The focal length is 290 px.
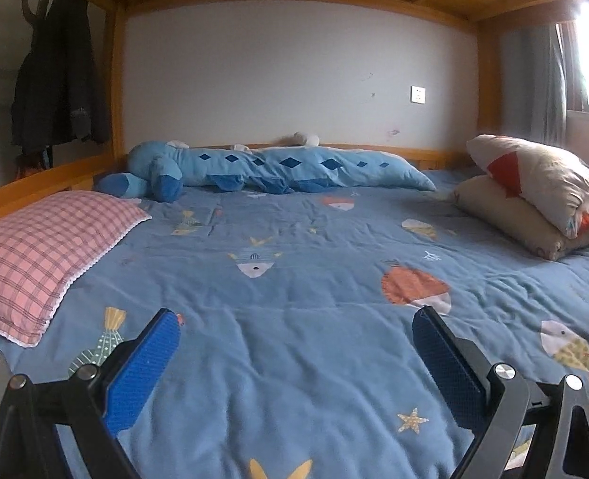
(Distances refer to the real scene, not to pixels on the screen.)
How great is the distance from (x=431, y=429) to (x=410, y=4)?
1.70m

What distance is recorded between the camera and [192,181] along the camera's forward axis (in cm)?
116.5

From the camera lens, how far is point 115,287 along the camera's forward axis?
0.47m

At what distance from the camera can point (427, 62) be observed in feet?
4.07

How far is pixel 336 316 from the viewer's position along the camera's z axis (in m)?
0.45

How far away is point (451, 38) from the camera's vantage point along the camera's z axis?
1.18 meters

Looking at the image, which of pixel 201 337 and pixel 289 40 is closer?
pixel 201 337

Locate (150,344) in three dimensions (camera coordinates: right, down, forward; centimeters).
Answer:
(-5.0, 3.7, 8.8)

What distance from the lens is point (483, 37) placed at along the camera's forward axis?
111.5cm

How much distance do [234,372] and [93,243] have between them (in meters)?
0.49

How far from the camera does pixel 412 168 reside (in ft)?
4.06

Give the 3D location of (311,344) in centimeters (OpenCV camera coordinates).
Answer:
(2.3, 14.5, 38.4)

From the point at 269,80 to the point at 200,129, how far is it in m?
0.40

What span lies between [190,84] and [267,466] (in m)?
1.44

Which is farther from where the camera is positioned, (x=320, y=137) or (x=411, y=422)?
(x=320, y=137)

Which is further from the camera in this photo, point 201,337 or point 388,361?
point 201,337

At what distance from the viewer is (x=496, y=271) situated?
561 mm

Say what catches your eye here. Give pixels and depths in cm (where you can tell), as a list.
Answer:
- folded duvet (545, 193)
- pink checked pillow (35, 254)
- blue quilt (304, 283): 54.9 cm
- long blue plush toy (276, 169): 118.7 cm
